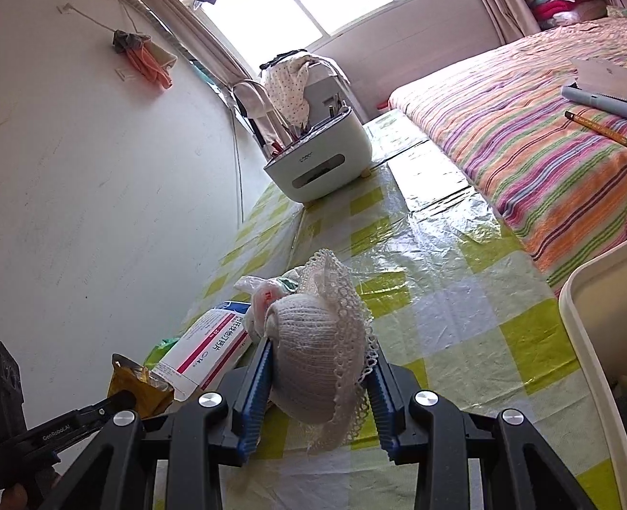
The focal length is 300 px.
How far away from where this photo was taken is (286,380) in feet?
0.335

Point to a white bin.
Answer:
(625, 375)

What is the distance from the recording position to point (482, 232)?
23.5 cm

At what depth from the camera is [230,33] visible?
2090 mm

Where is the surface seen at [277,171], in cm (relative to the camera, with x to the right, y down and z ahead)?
(-7.0, -15.9, 54.6)

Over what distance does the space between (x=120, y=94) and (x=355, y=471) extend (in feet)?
4.291

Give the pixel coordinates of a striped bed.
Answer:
(582,145)

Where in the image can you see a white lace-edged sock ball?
[323,361]

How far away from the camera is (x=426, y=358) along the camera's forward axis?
0.181m

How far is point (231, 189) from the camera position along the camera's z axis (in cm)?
126.7

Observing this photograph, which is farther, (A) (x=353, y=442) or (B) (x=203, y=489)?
(A) (x=353, y=442)

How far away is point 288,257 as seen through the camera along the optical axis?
1.518ft

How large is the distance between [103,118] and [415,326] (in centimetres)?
112.0

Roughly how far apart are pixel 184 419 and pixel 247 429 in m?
0.017

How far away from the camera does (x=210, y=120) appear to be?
1.338m

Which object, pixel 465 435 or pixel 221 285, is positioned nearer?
pixel 465 435

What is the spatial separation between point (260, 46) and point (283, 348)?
2.871 metres

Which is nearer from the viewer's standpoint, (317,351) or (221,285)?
(317,351)

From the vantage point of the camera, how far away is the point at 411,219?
0.327m

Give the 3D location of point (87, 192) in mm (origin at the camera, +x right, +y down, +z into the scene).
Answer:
(-646, -187, 648)
